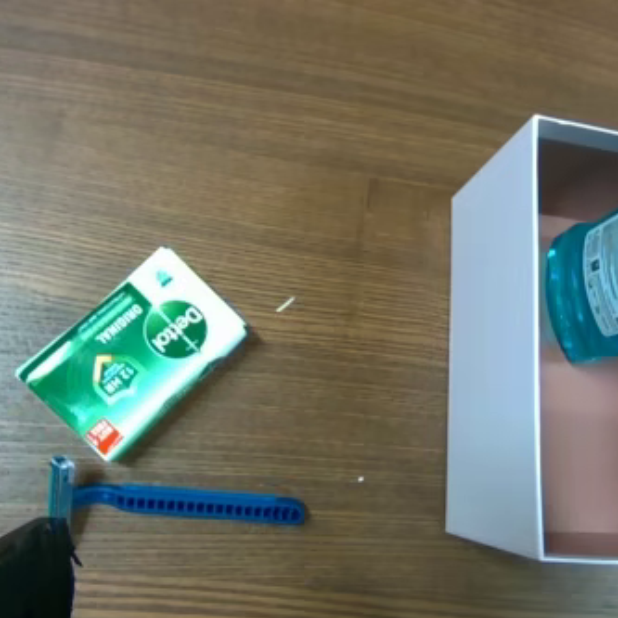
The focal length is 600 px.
Keeping the camera still, which direction would the green soap carton at column 127, row 362 have to move to be centred left-to-right in the image? Answer left or right. Answer: right
Is the green soap carton at column 127, row 362 wider than 9 cm across? (yes/no) Answer: no
